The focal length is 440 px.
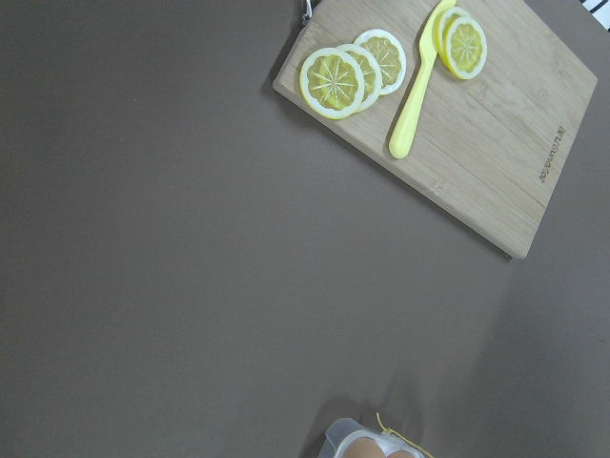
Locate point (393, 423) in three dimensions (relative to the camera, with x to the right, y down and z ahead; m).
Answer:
(0.089, 0.193, 0.448)

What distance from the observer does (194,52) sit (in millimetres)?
355

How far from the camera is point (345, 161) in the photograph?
41.3 centimetres

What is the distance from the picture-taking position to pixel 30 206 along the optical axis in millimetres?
315

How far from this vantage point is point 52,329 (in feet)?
1.063

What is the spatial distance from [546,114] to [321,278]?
0.318 meters

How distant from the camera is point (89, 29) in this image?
1.065 ft

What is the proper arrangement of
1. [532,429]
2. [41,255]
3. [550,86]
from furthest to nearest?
1. [532,429]
2. [550,86]
3. [41,255]

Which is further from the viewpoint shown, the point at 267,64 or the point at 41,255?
the point at 267,64

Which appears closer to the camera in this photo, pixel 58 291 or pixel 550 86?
pixel 58 291

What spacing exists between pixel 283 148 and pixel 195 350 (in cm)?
18.7

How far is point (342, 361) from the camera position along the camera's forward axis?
421mm

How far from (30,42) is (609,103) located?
2.073ft

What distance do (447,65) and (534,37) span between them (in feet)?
0.446

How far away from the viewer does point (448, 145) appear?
43.9cm

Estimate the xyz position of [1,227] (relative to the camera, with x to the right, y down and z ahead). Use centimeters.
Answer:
(-21.2, -0.3, 30.8)

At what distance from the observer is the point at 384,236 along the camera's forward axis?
0.434m

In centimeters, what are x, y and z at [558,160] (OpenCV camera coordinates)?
(28.7, -8.0, 50.2)

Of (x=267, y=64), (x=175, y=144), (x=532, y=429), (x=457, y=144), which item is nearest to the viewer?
(x=175, y=144)

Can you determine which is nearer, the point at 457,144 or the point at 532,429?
the point at 457,144

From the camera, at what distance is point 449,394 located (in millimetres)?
475

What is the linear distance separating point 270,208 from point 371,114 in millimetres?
126

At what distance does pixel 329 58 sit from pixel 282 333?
0.241 metres
